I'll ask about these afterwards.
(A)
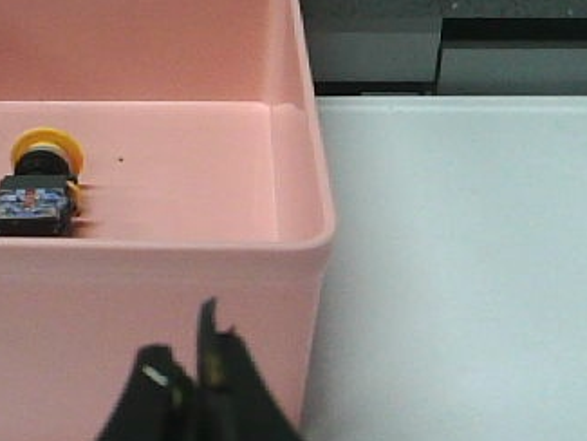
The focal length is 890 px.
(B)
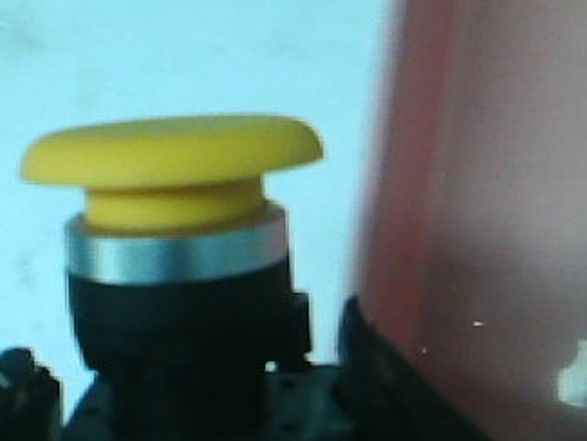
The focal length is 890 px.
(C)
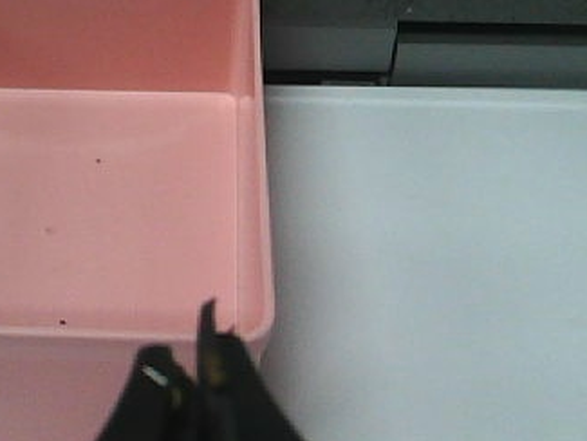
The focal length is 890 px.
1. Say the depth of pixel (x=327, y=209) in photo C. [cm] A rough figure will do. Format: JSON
{"answer_cm": 54}
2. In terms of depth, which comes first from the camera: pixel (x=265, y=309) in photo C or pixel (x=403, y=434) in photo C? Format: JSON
{"answer": "pixel (x=265, y=309) in photo C"}
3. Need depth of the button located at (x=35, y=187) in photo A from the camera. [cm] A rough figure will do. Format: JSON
{"answer_cm": 42}
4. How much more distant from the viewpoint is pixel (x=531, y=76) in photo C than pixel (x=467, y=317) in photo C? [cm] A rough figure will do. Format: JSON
{"answer_cm": 18}
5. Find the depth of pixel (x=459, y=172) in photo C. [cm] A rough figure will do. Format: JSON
{"answer_cm": 58}
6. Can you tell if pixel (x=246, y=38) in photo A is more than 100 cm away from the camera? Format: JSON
{"answer": false}
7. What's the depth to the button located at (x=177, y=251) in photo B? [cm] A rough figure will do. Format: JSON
{"answer_cm": 10}
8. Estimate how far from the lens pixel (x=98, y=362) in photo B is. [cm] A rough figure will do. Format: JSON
{"answer_cm": 10}
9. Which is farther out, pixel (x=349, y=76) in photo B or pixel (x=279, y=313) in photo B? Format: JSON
{"answer": "pixel (x=349, y=76) in photo B"}
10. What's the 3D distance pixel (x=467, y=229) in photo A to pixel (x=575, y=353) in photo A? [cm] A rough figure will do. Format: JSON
{"answer_cm": 10}
